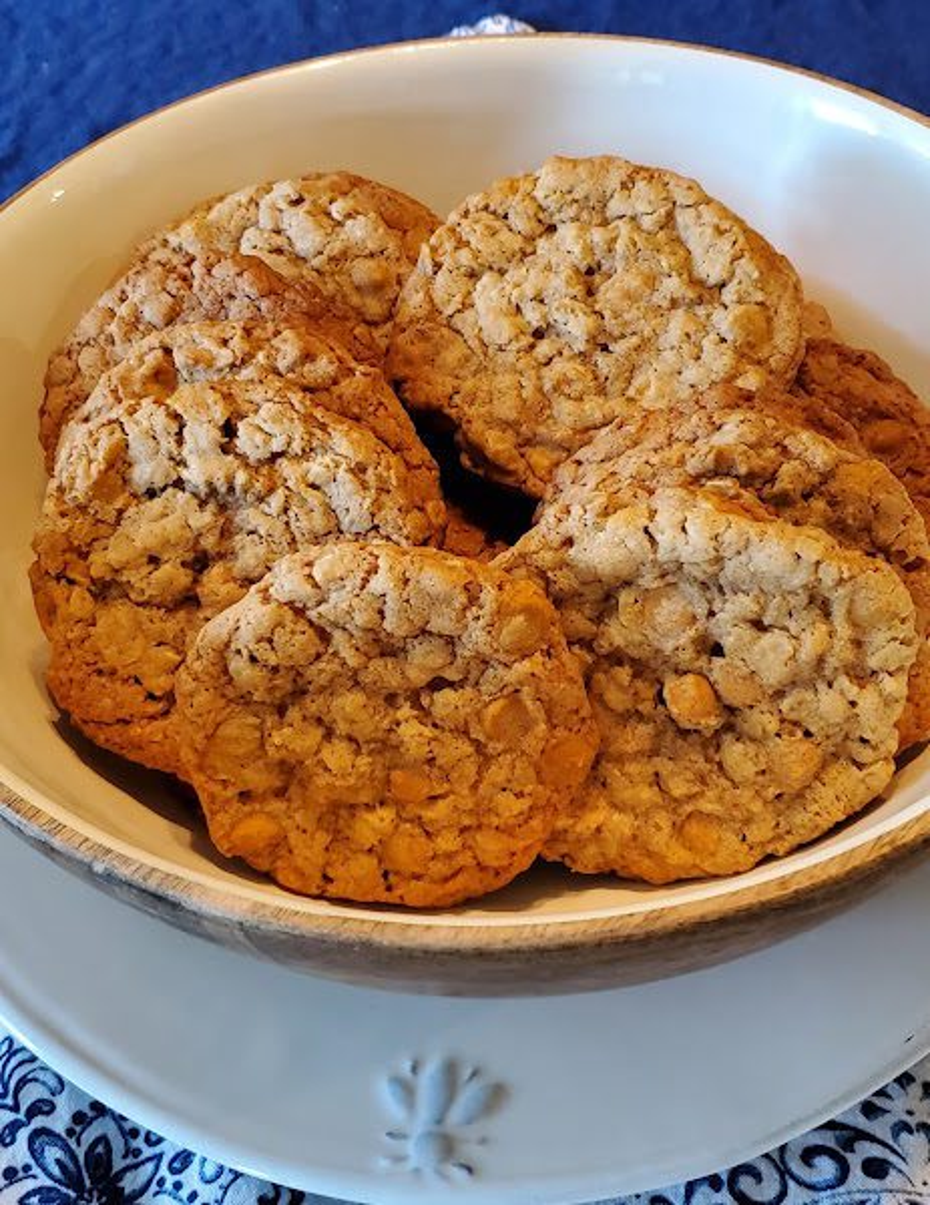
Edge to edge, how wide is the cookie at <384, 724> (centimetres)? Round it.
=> 8
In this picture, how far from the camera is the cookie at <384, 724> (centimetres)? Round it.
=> 38
